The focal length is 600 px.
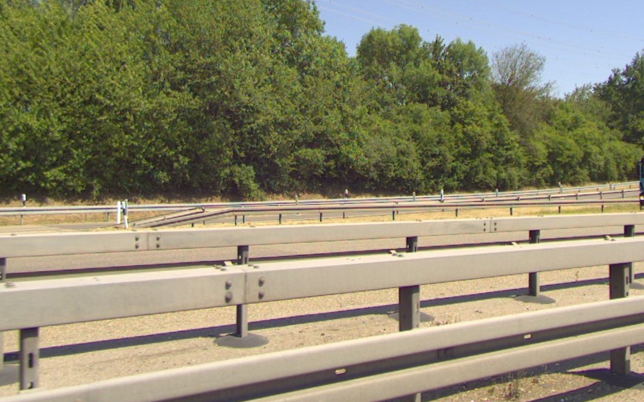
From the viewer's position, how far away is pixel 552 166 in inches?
2551

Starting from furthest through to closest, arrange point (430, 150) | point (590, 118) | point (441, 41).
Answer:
point (590, 118)
point (441, 41)
point (430, 150)

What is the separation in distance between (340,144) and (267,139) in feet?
21.8

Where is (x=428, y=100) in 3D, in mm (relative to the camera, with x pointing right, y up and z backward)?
(9973, 9097, -56790)

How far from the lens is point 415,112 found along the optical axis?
52.9m

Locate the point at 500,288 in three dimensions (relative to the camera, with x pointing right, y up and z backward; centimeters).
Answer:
(225, -106, -786)

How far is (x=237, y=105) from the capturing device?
39.2 m

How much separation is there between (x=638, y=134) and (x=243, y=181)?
63085 millimetres

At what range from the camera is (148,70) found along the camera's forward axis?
34.7 metres

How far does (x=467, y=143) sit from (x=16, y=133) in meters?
38.0

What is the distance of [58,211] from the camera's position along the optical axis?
30534 mm

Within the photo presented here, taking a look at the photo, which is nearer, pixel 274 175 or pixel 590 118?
pixel 274 175

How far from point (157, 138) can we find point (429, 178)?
24.8 metres

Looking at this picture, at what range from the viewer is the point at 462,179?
55383mm

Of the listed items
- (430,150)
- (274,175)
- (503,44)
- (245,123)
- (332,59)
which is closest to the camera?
(245,123)

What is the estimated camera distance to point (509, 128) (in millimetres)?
58543

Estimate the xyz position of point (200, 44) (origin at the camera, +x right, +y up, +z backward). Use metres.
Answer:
(-7.45, 9.25, -36.30)

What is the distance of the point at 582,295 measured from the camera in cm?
761

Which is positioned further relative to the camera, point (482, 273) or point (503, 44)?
point (503, 44)

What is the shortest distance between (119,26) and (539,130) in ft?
152

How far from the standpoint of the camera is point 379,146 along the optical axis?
46.5 m

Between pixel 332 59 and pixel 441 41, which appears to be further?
pixel 441 41

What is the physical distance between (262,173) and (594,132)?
1876 inches
